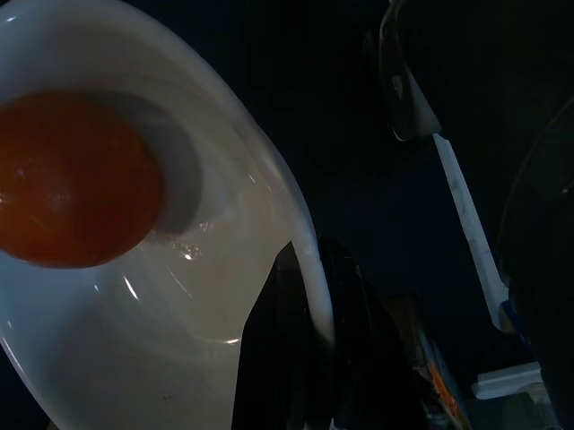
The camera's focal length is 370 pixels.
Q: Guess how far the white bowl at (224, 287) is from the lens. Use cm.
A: I'd estimate 13.6 centimeters.
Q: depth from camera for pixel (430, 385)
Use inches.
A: Its depth is about 13.3 inches.
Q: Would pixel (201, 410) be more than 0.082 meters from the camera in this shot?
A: yes
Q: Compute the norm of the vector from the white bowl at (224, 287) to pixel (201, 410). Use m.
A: About 0.046 meters, straight-line.
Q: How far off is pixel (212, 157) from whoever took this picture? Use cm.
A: Approximately 11.9 centimeters.
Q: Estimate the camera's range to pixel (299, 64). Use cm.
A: 38.3 centimeters, roughly.
